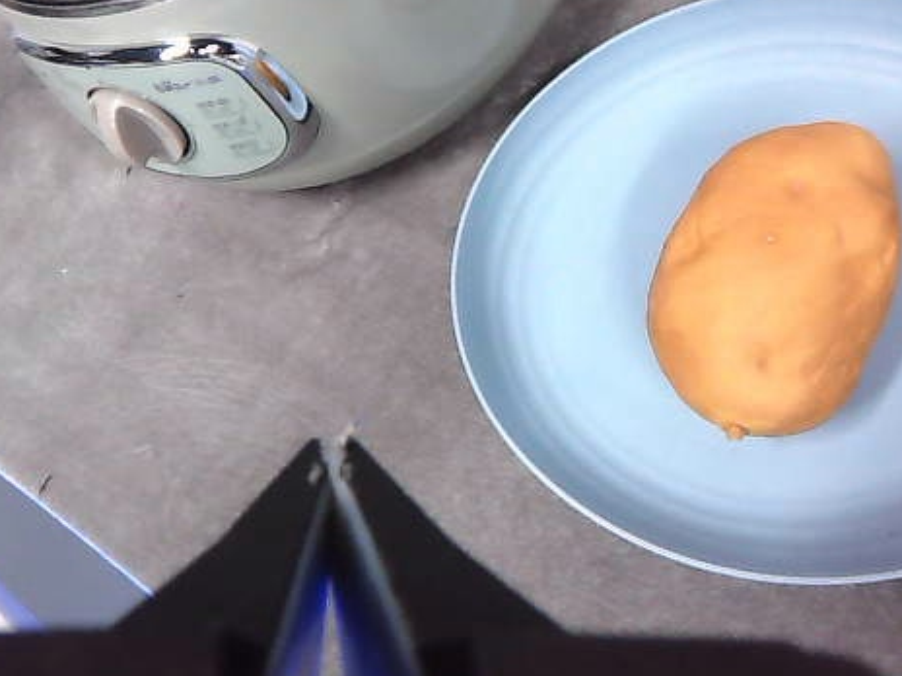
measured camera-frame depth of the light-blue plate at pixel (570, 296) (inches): 12.4
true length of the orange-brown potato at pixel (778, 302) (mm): 93
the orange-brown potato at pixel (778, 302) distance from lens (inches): 9.2
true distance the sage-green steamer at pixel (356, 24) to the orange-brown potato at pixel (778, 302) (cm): 15.3
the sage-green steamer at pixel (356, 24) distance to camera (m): 0.287
